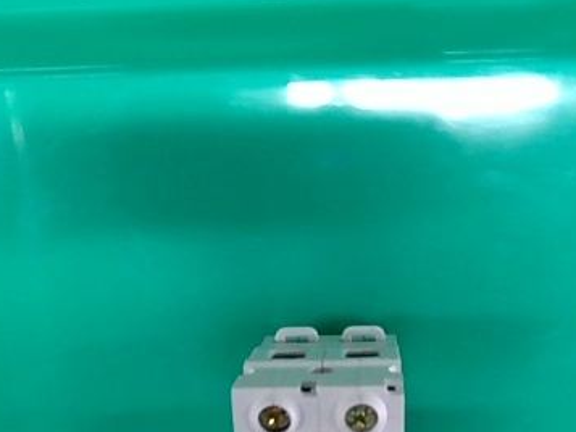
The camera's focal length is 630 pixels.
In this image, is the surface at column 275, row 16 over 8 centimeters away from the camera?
Yep
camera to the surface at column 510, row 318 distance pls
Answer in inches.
6.6 inches
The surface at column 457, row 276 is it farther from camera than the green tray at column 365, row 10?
Yep
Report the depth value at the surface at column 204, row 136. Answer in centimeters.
17.2 centimeters
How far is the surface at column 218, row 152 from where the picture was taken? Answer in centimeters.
17.2 centimeters
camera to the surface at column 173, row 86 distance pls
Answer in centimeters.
17.1 centimeters
